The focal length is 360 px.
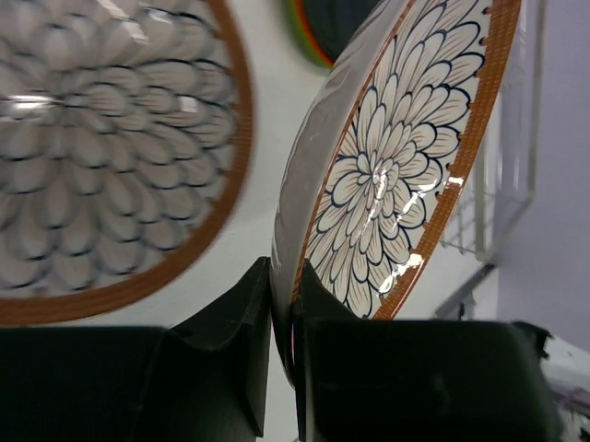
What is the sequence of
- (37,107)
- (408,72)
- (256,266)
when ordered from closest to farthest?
(256,266), (37,107), (408,72)

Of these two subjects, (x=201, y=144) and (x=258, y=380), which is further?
(x=201, y=144)

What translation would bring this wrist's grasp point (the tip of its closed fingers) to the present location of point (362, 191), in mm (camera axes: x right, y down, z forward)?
(44, -36, 59)

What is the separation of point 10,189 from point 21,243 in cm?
2.5

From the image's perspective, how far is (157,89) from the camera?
0.670 feet

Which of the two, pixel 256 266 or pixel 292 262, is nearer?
pixel 292 262

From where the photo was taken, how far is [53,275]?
0.560 ft

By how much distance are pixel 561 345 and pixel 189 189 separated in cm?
73.4

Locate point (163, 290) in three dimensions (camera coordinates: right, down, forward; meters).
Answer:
(-0.104, 0.050, 0.278)

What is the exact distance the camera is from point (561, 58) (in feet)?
2.552

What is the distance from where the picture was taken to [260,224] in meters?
0.341

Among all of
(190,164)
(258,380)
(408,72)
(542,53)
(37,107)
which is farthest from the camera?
(542,53)

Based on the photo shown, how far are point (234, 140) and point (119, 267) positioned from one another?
100 mm

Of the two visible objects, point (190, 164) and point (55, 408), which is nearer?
point (55, 408)

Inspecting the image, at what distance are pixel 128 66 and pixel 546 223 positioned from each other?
0.974 metres

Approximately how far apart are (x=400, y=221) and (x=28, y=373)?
227 mm

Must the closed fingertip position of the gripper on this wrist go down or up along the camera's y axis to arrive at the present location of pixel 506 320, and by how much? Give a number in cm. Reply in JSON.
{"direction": "down", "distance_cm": 24.5}

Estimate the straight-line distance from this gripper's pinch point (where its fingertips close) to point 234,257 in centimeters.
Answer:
18.2

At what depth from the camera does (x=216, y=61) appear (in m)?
0.212

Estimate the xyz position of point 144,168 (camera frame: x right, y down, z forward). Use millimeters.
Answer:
(-88, -33, 206)

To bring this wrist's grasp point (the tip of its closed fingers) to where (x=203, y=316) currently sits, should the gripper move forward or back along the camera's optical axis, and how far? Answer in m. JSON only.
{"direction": "back", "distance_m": 0.064}

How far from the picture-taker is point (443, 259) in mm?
690

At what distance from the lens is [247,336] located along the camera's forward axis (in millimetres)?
74

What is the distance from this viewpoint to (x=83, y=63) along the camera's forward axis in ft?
0.578

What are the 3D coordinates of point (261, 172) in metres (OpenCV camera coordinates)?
(-0.033, -0.049, 0.332)

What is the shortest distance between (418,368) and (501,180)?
3.217 feet

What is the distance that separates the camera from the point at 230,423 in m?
0.068
